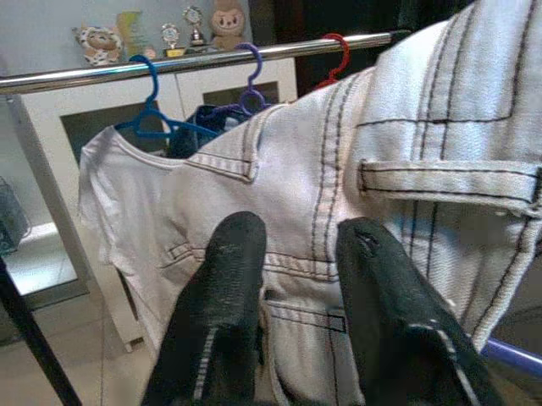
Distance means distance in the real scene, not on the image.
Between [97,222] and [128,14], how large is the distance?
0.667 metres

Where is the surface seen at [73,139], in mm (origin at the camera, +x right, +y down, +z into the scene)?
(-508, -166, 854)

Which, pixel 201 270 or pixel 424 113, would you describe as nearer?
pixel 201 270

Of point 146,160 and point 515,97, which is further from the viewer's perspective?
point 146,160

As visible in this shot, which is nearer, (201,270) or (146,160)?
(201,270)

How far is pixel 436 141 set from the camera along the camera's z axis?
107 millimetres

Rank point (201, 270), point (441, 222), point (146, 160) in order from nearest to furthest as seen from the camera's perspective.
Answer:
point (201, 270) → point (441, 222) → point (146, 160)

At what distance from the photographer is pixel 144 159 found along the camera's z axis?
49.6 cm

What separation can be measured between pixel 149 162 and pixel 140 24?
26.47 inches

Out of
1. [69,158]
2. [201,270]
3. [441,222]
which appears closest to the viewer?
[201,270]

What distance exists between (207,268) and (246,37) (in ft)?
3.513

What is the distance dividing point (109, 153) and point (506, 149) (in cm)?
52.8

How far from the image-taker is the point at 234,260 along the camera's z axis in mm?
74

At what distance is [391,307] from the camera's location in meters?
0.065

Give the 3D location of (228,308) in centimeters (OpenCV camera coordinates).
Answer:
(-0.9, 1.9, 6.3)

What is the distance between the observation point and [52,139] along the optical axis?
0.833 m

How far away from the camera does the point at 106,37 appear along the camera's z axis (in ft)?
3.075

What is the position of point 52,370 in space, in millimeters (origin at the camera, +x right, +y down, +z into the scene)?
(-393, 290, 599)

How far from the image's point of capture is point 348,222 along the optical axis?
0.093 metres

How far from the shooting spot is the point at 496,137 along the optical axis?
9.7 centimetres

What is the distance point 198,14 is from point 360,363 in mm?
1102

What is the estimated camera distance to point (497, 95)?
0.325 ft

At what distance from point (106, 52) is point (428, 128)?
1061 mm
